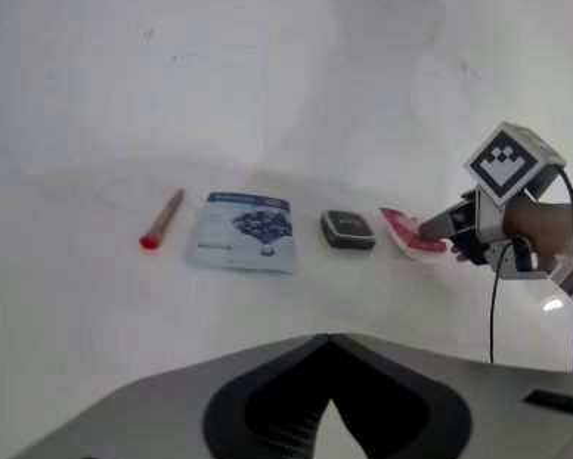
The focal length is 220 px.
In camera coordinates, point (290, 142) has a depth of 0.386 meters.
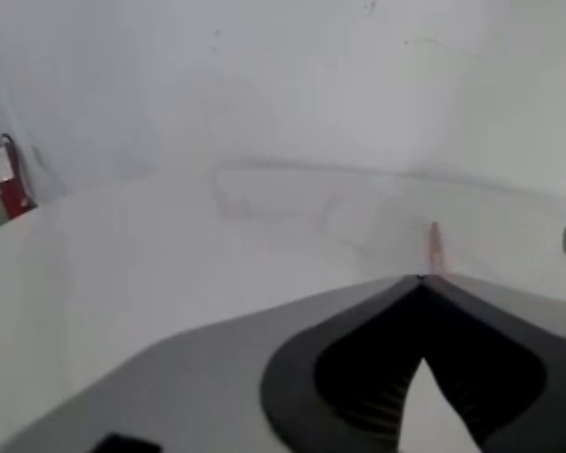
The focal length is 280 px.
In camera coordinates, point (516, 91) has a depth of 0.243 meters.
